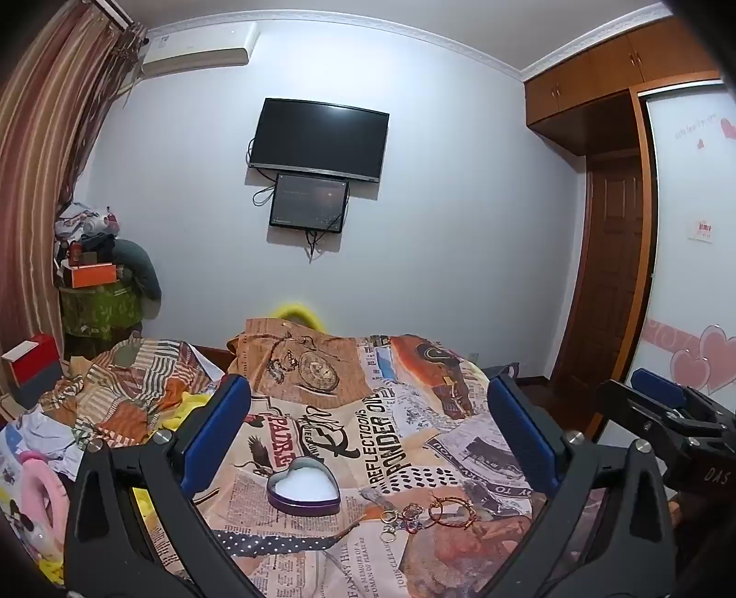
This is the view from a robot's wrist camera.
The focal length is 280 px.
Question: Find the distance between the spot at pixel column 144, row 357 and the camera. I need it in cm.
Answer: 82.8

Question: Could you work out the distance between the spot at pixel column 256, row 207 and the spot at pixel column 450, row 284 in cm?
Answer: 125.2

Question: What's the camera's distance to the spot at pixel column 450, row 284 in cm?
Answer: 173.9

